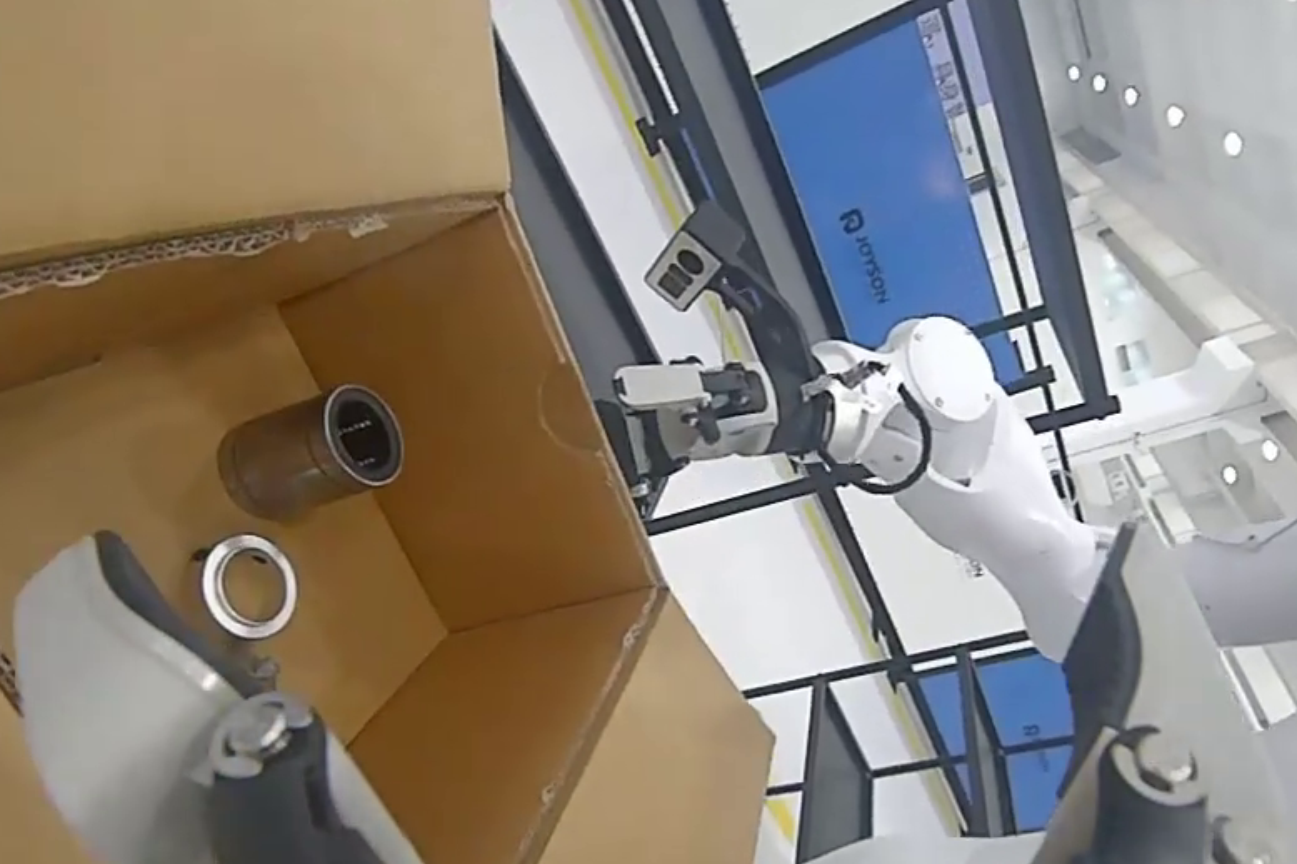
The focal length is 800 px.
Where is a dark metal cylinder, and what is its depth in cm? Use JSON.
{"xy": [334, 444], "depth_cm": 36.5}
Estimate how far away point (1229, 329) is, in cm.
532.1
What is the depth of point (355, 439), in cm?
40.0
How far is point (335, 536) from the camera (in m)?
0.440
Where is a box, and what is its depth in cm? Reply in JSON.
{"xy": [104, 102], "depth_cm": 18.7}
